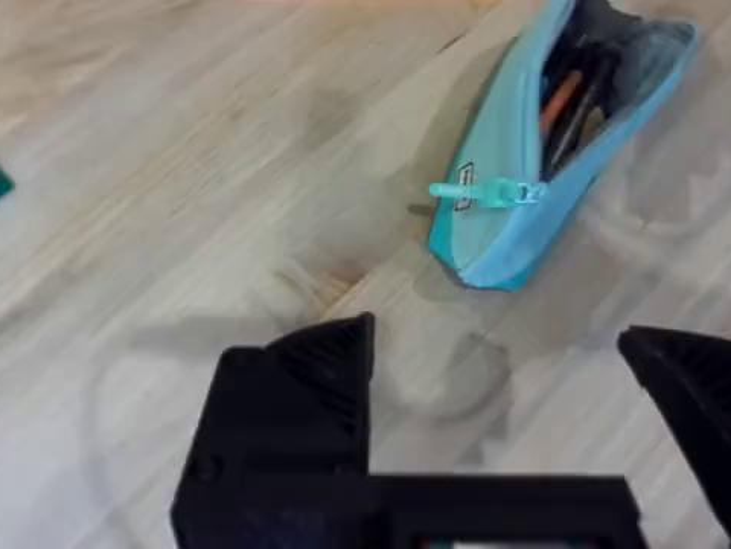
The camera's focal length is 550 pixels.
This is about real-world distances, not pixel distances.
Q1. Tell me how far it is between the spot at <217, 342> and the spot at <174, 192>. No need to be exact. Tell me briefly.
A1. Looks like 105 mm.

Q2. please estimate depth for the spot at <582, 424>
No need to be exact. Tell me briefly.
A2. It's roughly 401 mm from the lens.

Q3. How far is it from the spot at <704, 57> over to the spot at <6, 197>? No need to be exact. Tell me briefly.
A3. Roughly 545 mm in a straight line.

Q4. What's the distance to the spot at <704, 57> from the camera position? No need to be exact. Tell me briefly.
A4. It's about 467 mm away.

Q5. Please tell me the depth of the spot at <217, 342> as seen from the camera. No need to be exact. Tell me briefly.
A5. 367 mm from the camera.

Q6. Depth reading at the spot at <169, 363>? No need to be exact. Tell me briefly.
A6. 361 mm or so.

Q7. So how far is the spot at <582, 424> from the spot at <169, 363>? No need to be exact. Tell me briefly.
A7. Around 293 mm, point to point.

